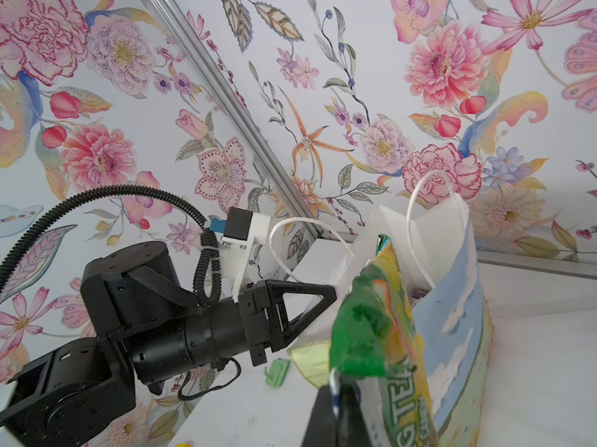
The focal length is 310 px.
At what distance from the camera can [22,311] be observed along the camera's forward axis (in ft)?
1.955

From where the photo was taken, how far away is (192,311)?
313 mm

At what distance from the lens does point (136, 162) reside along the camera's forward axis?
0.685 metres

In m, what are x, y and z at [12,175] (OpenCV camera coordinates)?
(-0.473, -0.075, 0.577)

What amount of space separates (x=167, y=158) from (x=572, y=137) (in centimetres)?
73.9

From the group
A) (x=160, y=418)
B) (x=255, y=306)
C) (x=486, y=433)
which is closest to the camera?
(x=255, y=306)

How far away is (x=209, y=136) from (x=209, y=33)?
7.99 inches

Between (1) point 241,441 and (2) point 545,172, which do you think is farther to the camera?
(1) point 241,441

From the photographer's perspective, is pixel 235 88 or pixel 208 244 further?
pixel 235 88

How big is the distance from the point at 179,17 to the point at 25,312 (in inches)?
23.91

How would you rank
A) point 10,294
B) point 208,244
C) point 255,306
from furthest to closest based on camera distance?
point 10,294 > point 208,244 > point 255,306

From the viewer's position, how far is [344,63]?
1.735ft

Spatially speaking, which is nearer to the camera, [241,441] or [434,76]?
[434,76]

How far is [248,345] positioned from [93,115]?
554 mm

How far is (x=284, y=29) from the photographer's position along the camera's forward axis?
1.834 ft

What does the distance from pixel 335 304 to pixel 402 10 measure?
15.01 inches

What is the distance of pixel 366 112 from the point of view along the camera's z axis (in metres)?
0.569

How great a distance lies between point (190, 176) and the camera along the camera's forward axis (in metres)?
0.752

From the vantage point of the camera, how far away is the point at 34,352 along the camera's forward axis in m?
0.609

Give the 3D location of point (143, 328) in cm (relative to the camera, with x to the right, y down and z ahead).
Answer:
(-13.6, 8.8, 29.3)

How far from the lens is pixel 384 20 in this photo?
17.29 inches

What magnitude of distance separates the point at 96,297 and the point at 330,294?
0.216 m

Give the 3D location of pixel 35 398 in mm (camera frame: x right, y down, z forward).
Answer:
(-200, 128, 262)
